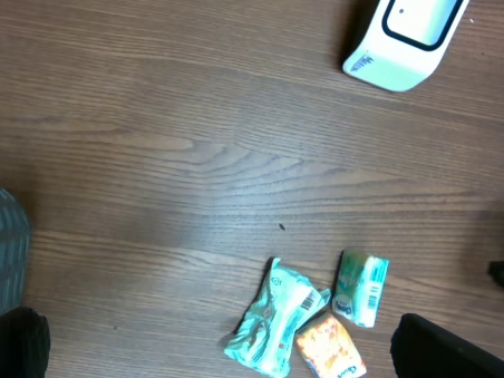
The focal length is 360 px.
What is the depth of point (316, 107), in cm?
43.1
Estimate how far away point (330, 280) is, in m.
0.43
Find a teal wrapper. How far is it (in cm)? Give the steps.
Location: (288, 302)
Opposite edges: (251, 367), (303, 277)
Apparent size = sqrt((303 - 251)^2 + (367 - 277)^2) = 104 px
Real size: about 11.0 cm
Depth = focal length * real size / apparent size = 360 * 11.0 / 104 = 38.1 cm
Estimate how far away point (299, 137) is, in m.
0.43
